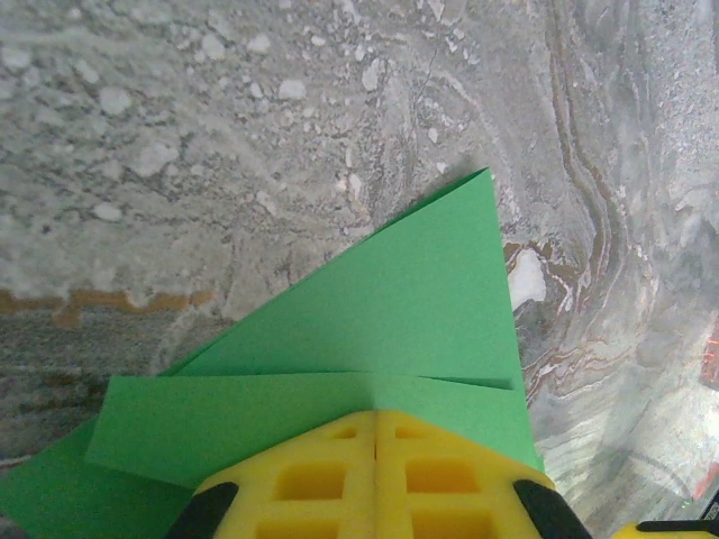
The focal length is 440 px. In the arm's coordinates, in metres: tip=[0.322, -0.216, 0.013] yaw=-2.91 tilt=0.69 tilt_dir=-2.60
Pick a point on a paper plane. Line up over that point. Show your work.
Paper plane: at (417, 303)
Going straight down, the gripper lands at: (367, 432)
Error right in the image: about 0.011 m
Error up in the image: about 0.027 m
Image right, in the arm's axes = (cos(yaw), sin(yaw)) = (cos(-2.91), sin(-2.91)) = (-0.973, -0.230)
Image up, in the arm's axes = (-sin(yaw), cos(yaw)) = (0.230, -0.973)
Move = error right * image right + error up * image up = 0.011 * (-0.973, -0.230) + 0.027 * (0.230, -0.973) = (-0.004, -0.029) m
New position = tip + move = (0.322, -0.216) + (-0.004, -0.029) = (0.318, -0.245) m
Length of the move = sqrt((-0.004)^2 + (-0.029)^2) = 0.029 m
Lined up already (within 0.02 m)? 0.029 >= 0.02, so no
